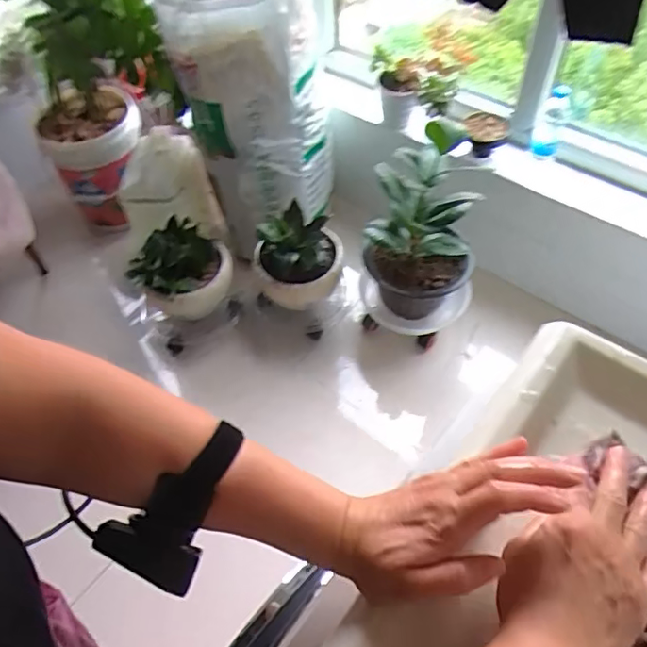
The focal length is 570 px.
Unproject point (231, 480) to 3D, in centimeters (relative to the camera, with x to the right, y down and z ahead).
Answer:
(-5.9, 10.1, 36.6)

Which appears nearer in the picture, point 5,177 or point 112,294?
point 5,177

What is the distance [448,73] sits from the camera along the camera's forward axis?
147.7 centimetres

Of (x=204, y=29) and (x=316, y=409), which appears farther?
(x=316, y=409)

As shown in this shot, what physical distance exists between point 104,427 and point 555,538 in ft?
0.964

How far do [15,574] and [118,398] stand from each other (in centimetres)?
10.5

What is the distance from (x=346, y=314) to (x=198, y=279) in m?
0.431

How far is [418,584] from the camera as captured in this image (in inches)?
13.59

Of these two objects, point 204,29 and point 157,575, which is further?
point 204,29

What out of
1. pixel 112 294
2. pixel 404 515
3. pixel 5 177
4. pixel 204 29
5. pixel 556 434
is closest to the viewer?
pixel 404 515

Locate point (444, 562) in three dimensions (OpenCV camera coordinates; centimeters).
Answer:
(7.5, 14.8, 35.0)

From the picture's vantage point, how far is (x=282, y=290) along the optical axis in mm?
1466

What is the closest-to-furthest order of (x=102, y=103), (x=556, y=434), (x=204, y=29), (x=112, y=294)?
(x=556, y=434), (x=204, y=29), (x=102, y=103), (x=112, y=294)

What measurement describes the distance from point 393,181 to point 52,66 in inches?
36.99

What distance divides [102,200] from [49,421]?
61.51 inches

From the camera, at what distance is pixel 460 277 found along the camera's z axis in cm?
139.2

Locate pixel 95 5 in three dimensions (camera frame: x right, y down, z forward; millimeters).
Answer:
(-540, -754, 1342)

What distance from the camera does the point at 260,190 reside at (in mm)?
1473

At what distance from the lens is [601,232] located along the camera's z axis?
1.404 meters

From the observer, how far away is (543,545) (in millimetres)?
365

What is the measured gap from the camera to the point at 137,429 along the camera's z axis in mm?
346

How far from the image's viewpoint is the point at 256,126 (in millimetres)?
1315

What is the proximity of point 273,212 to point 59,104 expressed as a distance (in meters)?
0.709
